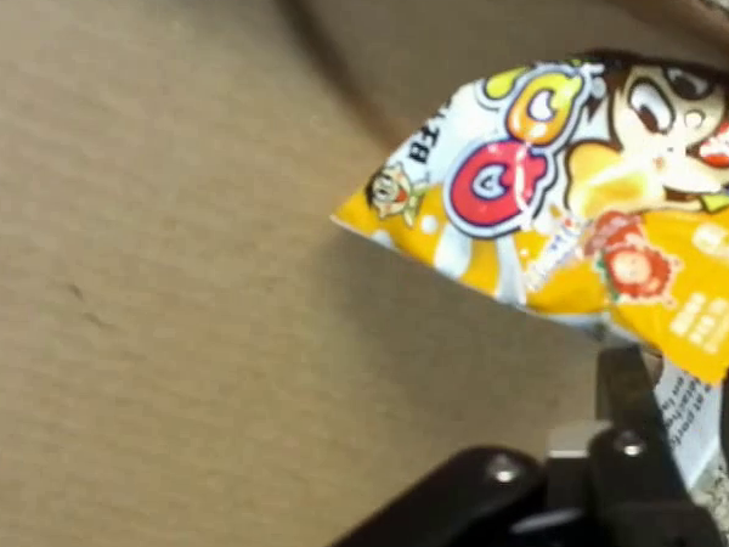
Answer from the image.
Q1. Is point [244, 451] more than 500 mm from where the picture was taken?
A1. No.

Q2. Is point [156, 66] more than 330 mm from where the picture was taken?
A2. No.

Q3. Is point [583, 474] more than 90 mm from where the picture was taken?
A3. Yes.

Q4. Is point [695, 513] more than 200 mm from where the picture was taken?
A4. No.

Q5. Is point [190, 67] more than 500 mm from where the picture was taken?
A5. No.

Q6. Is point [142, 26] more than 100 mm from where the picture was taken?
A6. Yes.

